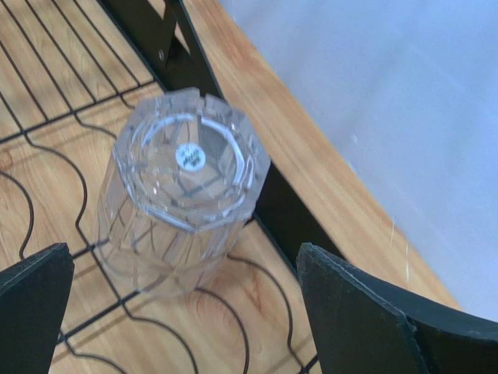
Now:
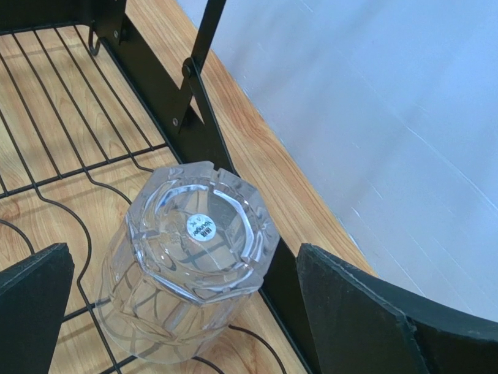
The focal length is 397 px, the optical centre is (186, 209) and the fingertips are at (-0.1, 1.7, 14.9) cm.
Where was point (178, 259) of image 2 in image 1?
[170, 190]
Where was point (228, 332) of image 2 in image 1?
[228, 263]
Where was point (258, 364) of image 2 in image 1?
[260, 292]
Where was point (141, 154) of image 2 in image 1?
[130, 92]
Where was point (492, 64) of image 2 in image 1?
out of view
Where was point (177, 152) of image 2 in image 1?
[167, 87]
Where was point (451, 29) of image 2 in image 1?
out of view
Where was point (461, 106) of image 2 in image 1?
[459, 18]
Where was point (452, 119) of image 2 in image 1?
[450, 32]
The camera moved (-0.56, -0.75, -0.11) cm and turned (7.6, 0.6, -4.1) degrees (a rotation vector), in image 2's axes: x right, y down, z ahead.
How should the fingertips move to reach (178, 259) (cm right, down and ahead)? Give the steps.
Same point in image 1: (170, 190)
Lens distortion: small
Corrected for the turn = (170, 190) rotated by (-7.6, -0.6, 4.1) degrees = (165, 241)
Disparity in y = 241 - 259 = -18 px
Pixels from centre = 241 - 209 = 32 px
Depth = (focal length * move down - pixels from centre * move ahead) / disparity = (397 * (-0.75) - 32 * (-0.11)) / (-18) = (-297.75 - (-3.52)) / (-18) = -294.23 / (-18) = 16.3 cm
Right of the camera = (x - centre x) * depth / focal length = (178 - 186) * 16.3 / 397 = -0.3 cm
Down from the camera = (y - centre y) * depth / focal length = (259 - 209) * 16.3 / 397 = 2.1 cm
From the fingertips = (right, down, depth) - fingertips = (-0.3, 2.1, 16.3) - (-0.1, 1.7, 14.9) = (-0.2, 0.4, 1.4) cm
Between the fingers? maybe
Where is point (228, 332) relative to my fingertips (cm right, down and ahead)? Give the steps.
Same point in image 1: (228, 263)
Lens distortion: small
Corrected for the turn = (228, 263) rotated by (-7.6, -0.6, 4.1) degrees = (219, 321)
Disparity in y = 321 - 332 = -11 px
Pixels from centre = 321 - 209 = 112 px
Depth = (focal length * move down - pixels from centre * move ahead) / disparity = (397 * (-0.75) - 112 * (-0.11)) / (-11) = (-297.75 - (-12.32)) / (-11) = -285.43 / (-11) = 25.9 cm
Right of the camera = (x - centre x) * depth / focal length = (228 - 186) * 25.9 / 397 = 2.7 cm
Down from the camera = (y - centre y) * depth / focal length = (332 - 209) * 25.9 / 397 = 8.0 cm
From the fingertips = (right, down, depth) - fingertips = (2.7, 8.0, 25.9) - (-0.1, 1.7, 14.9) = (2.8, 6.3, 11.0) cm
Between the fingers? no
